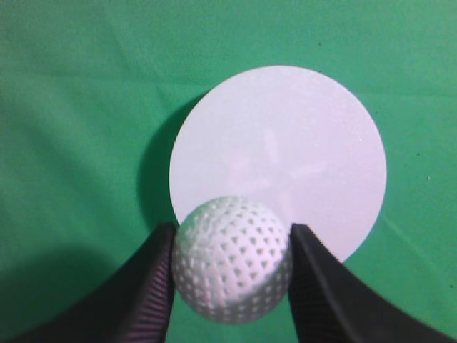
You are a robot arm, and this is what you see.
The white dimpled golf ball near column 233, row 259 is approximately 3.4 centimetres in width.
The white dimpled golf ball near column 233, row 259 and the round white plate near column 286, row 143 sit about 10.8 centimetres from each other.
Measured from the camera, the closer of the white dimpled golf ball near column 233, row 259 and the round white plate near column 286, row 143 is the white dimpled golf ball.
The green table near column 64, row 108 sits 20.7 centimetres from the camera.
